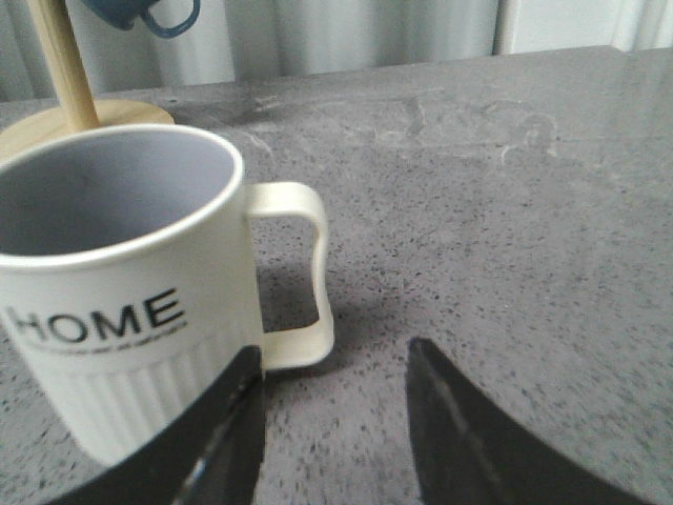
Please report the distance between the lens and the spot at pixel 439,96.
I'd say 45.6 cm.

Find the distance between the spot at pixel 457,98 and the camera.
It's about 45.0 cm away.

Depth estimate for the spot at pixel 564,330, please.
22.9 cm.

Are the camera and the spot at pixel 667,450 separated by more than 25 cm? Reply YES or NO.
NO

